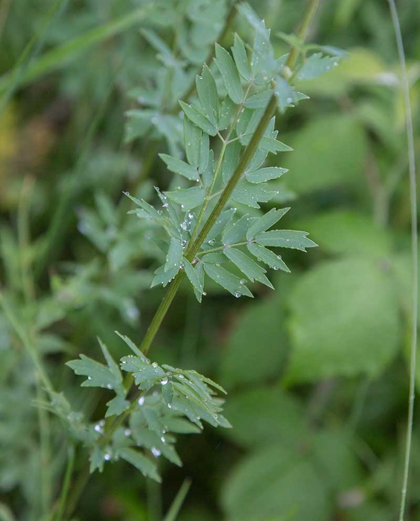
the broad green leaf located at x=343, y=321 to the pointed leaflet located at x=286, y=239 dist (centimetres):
22.4
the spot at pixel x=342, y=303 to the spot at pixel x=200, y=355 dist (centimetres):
14.8
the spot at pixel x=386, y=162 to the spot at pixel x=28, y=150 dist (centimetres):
28.3
